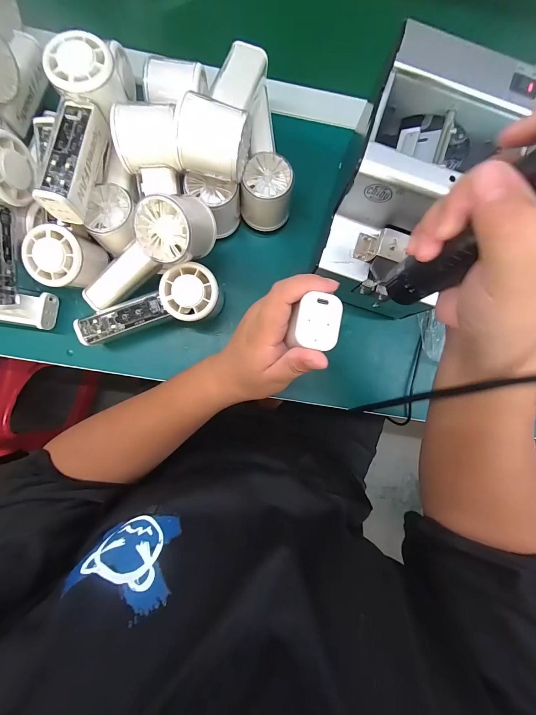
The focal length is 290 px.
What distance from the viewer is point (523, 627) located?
0.19m

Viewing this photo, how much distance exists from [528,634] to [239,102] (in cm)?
46.1

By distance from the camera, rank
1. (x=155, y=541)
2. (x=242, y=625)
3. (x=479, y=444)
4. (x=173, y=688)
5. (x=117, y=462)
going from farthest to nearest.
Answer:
1. (x=117, y=462)
2. (x=479, y=444)
3. (x=155, y=541)
4. (x=242, y=625)
5. (x=173, y=688)

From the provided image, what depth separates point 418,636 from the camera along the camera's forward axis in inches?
7.53

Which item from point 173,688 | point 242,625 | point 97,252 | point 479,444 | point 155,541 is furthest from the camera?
point 97,252

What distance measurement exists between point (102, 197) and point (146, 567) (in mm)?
325

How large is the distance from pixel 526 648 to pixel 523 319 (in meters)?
0.20

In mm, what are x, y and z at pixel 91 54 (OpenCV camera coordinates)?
(-152, -260, 251)

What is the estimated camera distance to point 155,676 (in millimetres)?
147

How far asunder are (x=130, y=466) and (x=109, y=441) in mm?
32

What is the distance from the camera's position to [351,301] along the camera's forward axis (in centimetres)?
35.0

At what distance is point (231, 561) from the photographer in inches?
8.02

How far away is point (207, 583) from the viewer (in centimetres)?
18.9

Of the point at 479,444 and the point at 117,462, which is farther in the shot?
the point at 117,462

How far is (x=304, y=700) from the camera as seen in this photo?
149 mm

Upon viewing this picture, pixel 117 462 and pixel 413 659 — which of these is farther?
pixel 117 462

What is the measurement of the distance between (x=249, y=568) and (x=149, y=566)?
0.216ft

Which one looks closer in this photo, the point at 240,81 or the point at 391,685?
the point at 391,685

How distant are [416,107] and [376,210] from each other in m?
0.08

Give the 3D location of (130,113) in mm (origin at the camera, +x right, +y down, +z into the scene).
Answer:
(-125, -222, 266)

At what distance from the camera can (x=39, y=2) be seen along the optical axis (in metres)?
0.38

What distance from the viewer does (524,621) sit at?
0.19 metres

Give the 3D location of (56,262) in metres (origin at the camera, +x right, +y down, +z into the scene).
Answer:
(-0.200, -0.089, 0.276)
